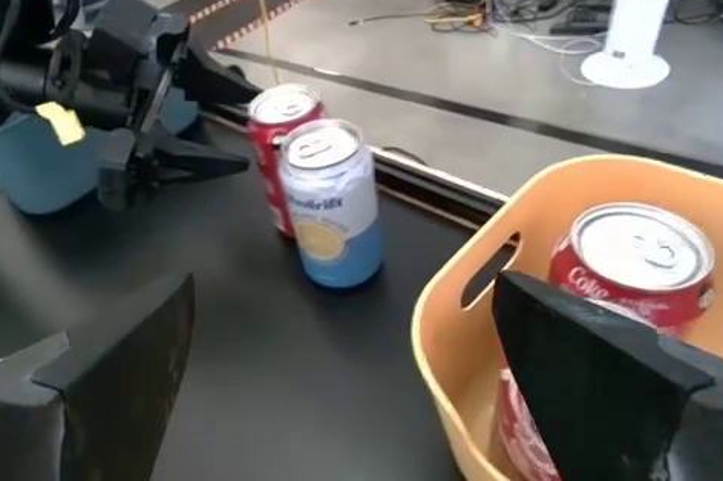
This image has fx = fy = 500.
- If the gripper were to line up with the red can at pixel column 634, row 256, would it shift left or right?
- Right
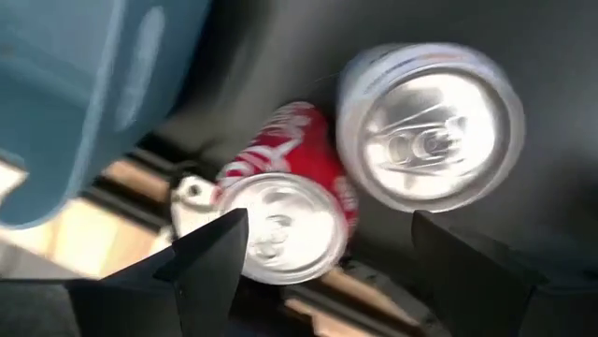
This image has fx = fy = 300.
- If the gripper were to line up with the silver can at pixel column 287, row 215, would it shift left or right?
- Left
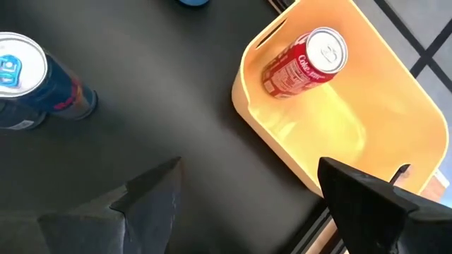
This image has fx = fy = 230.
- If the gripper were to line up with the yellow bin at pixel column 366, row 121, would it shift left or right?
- Right
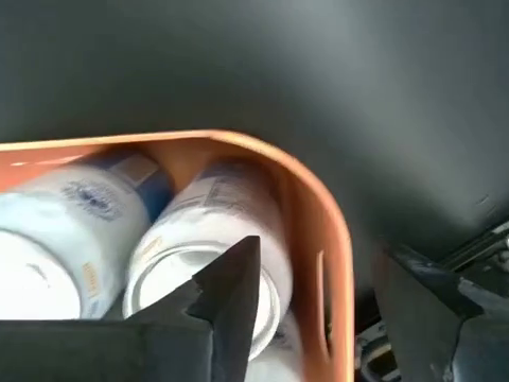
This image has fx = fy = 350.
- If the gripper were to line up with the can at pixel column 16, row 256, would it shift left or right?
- Left
